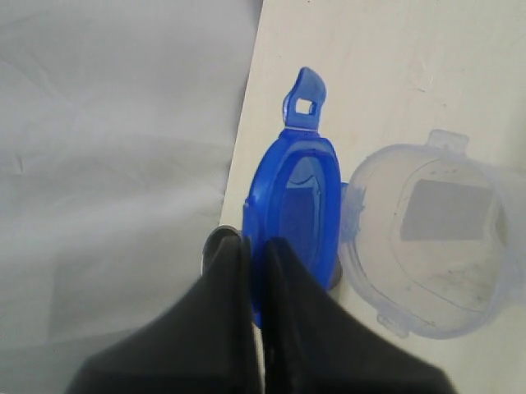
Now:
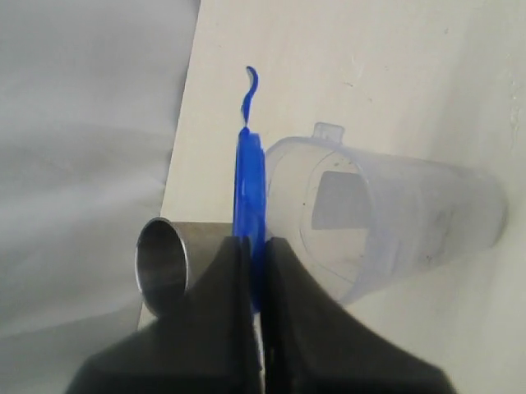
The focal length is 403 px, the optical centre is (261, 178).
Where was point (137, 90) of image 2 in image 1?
[200, 102]
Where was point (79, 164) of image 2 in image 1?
[145, 174]
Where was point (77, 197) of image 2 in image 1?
[143, 206]
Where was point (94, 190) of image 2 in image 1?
[159, 199]
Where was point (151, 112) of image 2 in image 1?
[212, 123]
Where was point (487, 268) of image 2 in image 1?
out of view
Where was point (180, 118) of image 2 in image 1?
[239, 129]
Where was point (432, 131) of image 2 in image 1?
[518, 137]
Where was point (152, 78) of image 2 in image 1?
[214, 90]
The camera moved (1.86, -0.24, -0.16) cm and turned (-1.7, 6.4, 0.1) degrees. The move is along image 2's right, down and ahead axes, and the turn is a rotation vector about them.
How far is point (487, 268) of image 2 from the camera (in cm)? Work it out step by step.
Match in image 1: out of view, so can't triangulate
Depth by eye ≈ 28.3 cm
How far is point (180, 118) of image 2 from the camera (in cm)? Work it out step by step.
Match in image 1: (239, 129)
Lens distortion: small
Corrected for the turn = (239, 129) rotated by (1.7, -6.4, -0.1) degrees = (193, 116)
Parallax in x = 193 - 180 = 13 px
Pixels from centre = 193 - 261 = -68 px
Depth = (focal length * move right - pixels from centre * move ahead) / parallax = (403 * 1.86 - (-68) * (-0.16)) / 13 = (749.58 - 10.88) / 13 = 738.7 / 13 = 56.8 cm
